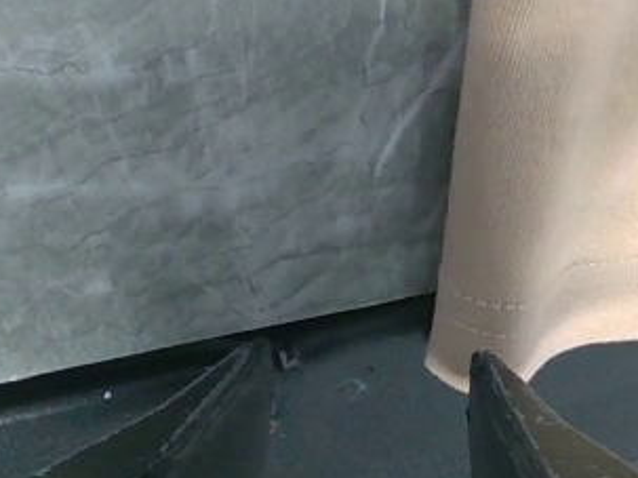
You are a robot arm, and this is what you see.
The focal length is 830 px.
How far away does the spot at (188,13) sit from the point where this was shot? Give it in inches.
The camera is 4.6 inches from the spot at (188,13).
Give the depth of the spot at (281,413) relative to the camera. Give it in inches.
Its depth is about 6.5 inches.
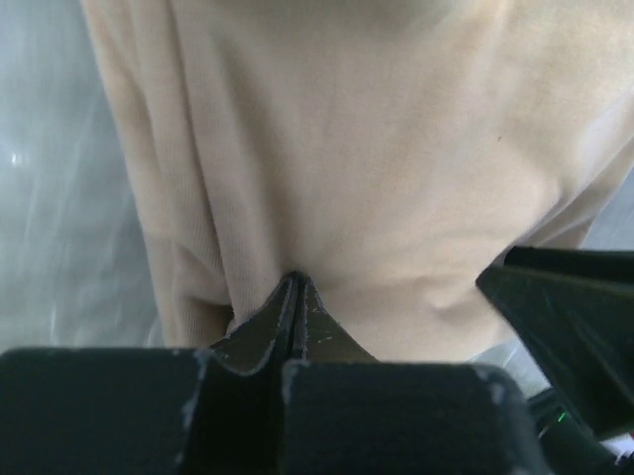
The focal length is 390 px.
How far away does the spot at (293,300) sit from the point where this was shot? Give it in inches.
The camera is 4.6 inches from the spot at (293,300).
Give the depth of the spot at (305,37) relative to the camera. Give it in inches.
Its depth is about 4.4 inches.
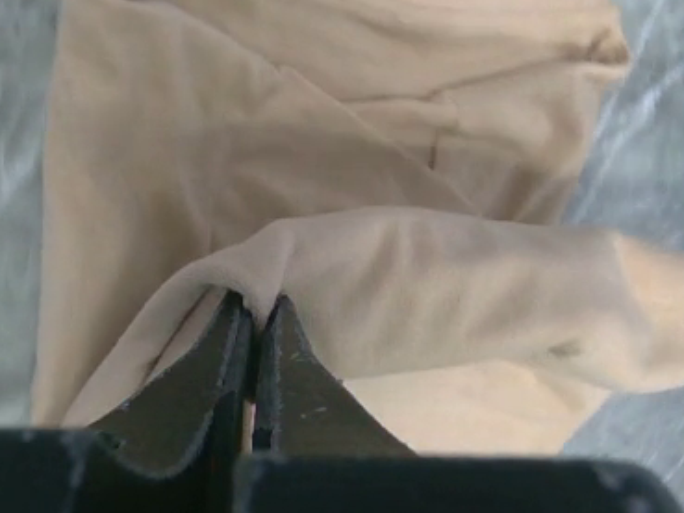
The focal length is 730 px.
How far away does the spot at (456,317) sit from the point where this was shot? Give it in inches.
The camera is 7.5 inches from the spot at (456,317).
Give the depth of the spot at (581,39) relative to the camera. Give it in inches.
Its depth is about 12.2 inches.
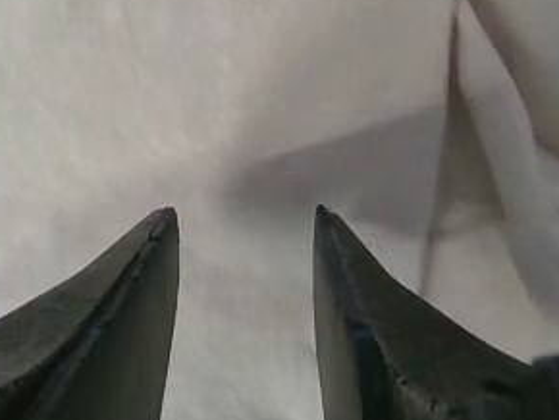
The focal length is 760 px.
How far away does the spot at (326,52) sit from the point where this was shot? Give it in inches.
The camera is 6.2 inches from the spot at (326,52).
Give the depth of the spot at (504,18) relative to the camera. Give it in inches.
Its depth is about 5.5 inches.
